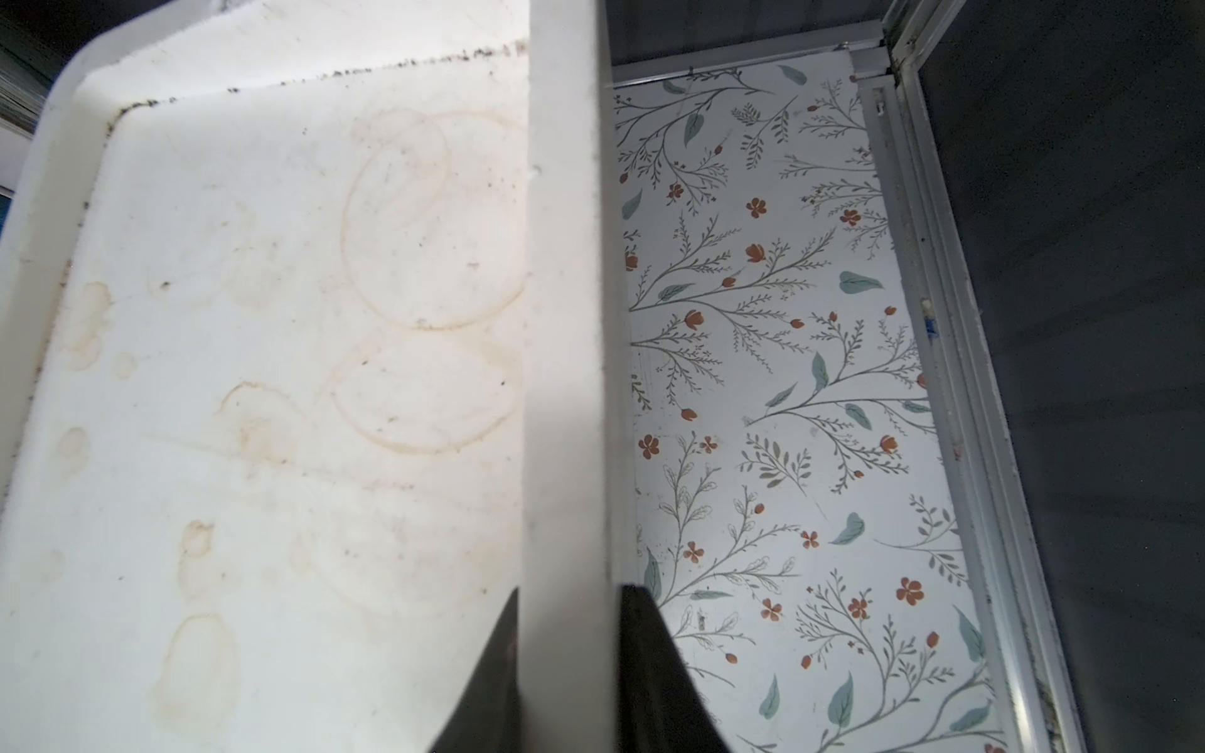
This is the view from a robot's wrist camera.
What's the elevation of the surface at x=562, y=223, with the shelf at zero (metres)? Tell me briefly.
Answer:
Measured up from the shelf, the surface at x=562, y=223 is at 0.269 m.
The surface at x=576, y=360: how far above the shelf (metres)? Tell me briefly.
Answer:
The surface at x=576, y=360 is 0.269 m above the shelf.
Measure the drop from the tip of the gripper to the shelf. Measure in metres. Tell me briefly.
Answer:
The fingertips are 0.239 m off the shelf.
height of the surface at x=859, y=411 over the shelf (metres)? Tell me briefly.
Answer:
Measured up from the shelf, the surface at x=859, y=411 is at 0.000 m.
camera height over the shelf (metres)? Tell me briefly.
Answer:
The camera is 0.342 m above the shelf.
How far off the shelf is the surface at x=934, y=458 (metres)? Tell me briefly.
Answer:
Relative to the shelf, the height of the surface at x=934, y=458 is 0.000 m.
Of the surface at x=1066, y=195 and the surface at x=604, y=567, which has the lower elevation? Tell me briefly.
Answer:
Of the surface at x=1066, y=195 and the surface at x=604, y=567, the surface at x=1066, y=195 is lower.
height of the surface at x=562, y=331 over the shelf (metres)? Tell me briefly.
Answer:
The surface at x=562, y=331 is 0.269 m above the shelf.
